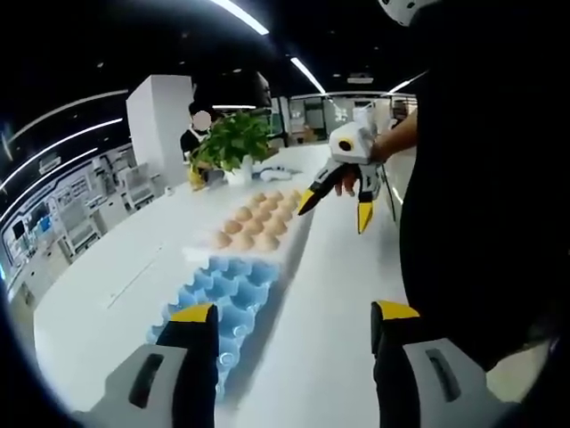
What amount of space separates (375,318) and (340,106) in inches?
227.49

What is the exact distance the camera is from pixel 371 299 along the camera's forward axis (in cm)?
24.0

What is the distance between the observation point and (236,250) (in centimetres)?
34.0

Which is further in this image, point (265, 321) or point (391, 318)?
point (265, 321)

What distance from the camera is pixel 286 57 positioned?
2966 millimetres

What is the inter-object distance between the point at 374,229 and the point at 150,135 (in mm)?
3477

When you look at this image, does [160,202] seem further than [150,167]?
No

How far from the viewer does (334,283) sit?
28.1cm

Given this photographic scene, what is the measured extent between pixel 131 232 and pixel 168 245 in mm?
343

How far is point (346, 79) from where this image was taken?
13.733ft

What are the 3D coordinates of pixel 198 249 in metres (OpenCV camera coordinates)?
(-0.194, 0.067, 0.359)

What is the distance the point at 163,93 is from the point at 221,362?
368.8cm

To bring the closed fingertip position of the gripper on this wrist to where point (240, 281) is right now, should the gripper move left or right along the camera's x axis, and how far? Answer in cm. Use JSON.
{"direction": "left", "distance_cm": 7.1}

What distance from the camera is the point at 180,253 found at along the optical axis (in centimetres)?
40.5

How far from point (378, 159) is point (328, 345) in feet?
1.07

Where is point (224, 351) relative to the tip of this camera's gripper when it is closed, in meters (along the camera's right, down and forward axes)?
(-0.075, 0.109, 0.047)

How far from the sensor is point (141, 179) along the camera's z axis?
81.43 inches

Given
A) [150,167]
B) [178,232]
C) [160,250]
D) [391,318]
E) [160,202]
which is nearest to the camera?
[391,318]

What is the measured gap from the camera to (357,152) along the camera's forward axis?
0.969 feet

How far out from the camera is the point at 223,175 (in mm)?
930

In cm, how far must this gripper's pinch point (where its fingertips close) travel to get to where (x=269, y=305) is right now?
16.0

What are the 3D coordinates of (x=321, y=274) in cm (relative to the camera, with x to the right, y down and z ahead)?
(5.3, 9.6, 30.5)

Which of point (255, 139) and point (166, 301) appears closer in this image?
point (166, 301)

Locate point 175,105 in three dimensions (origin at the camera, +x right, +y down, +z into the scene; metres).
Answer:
(-2.043, -1.981, 2.470)

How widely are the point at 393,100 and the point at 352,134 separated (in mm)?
5442

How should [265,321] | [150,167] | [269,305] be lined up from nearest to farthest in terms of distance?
[265,321], [269,305], [150,167]

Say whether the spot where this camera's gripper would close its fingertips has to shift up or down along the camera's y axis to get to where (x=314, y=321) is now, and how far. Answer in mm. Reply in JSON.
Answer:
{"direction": "down", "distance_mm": 90}
